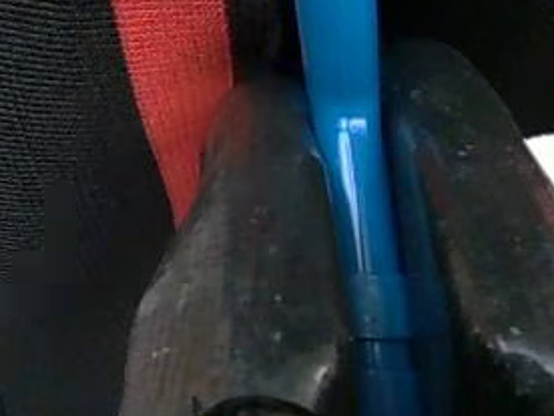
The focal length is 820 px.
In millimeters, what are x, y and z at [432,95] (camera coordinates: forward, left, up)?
(78, -15, 11)

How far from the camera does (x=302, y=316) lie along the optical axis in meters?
0.059

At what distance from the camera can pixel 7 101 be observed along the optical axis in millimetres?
100

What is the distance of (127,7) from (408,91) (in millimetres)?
32

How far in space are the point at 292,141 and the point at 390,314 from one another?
19 millimetres

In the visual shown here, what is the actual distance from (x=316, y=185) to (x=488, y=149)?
0.015m

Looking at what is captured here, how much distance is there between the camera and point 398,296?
0.231ft

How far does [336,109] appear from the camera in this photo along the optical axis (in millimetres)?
80

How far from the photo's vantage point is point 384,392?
0.069m

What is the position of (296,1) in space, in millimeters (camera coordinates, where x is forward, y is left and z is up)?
(81, -2, 21)

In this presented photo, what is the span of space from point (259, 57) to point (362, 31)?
0.66 inches

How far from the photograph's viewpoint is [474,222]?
0.207ft

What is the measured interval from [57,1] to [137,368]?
0.149ft

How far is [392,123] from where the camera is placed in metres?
0.077

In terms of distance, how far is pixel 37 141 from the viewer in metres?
0.104

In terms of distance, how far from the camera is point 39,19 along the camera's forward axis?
9.0cm

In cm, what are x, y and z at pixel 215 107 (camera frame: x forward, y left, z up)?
(9.2, 0.7, 1.1)
